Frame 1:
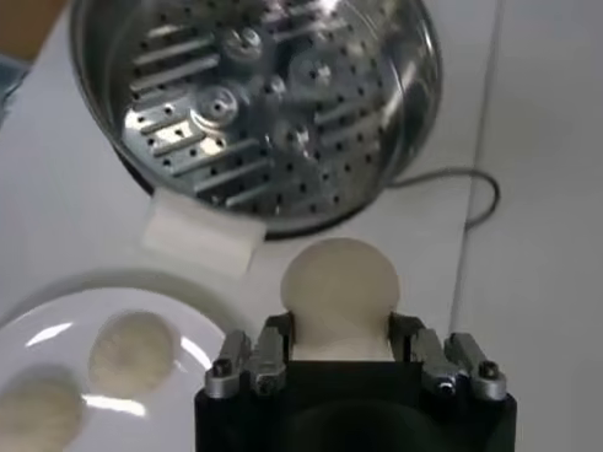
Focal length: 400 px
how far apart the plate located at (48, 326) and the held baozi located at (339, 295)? approximately 35.9 centimetres
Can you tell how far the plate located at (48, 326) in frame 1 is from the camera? approximately 43.4 centimetres
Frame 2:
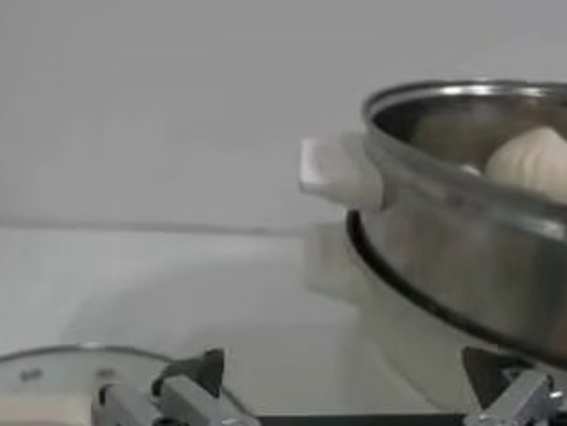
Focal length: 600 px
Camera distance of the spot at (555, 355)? approximately 24.7 centimetres
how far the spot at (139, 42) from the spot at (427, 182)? approximately 44.2 centimetres
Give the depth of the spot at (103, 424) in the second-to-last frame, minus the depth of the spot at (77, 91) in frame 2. -20.8 centimetres
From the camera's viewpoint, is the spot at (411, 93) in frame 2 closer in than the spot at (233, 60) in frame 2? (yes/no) yes
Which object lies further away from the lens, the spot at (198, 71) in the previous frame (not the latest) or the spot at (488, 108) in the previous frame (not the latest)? the spot at (488, 108) in the previous frame (not the latest)
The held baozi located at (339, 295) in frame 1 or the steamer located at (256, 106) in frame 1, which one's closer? the held baozi
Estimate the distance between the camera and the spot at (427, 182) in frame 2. approximately 26.8 centimetres
